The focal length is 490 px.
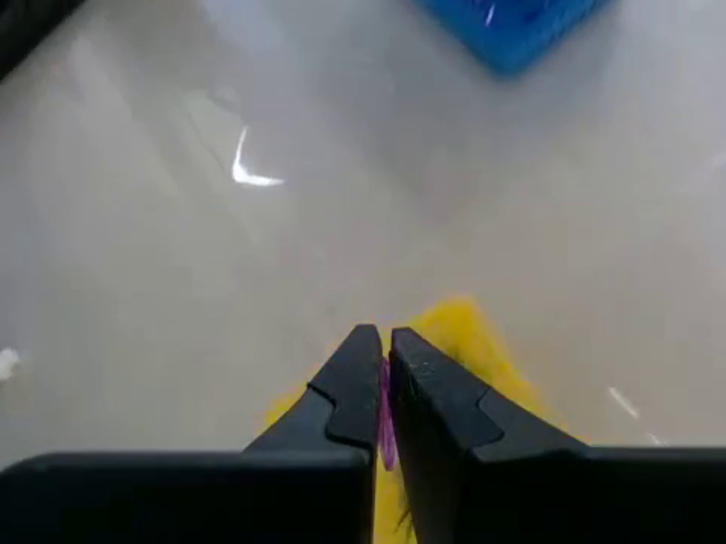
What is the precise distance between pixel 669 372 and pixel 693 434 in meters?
0.029

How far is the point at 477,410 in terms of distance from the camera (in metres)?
0.070

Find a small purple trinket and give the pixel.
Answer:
[387,428]

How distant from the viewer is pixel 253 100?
13.12 inches

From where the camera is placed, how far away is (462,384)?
7.7 cm

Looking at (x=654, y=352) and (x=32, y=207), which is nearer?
(x=654, y=352)

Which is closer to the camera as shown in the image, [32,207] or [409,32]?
[409,32]

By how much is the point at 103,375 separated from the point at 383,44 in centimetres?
28.6

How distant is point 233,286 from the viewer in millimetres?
310

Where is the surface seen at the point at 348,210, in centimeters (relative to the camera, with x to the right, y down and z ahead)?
(-0.9, -3.7, 29.9)

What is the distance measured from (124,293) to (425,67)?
24.8 centimetres

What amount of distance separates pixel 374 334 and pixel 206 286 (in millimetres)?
238

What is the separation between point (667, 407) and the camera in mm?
238

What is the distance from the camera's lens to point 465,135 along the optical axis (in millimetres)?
290

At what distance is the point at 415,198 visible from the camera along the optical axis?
290mm

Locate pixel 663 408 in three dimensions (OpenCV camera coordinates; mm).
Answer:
(144, 66, 239)

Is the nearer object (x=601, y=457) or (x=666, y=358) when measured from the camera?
(x=601, y=457)

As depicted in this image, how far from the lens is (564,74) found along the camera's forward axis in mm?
282

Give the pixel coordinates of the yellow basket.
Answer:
[448, 333]
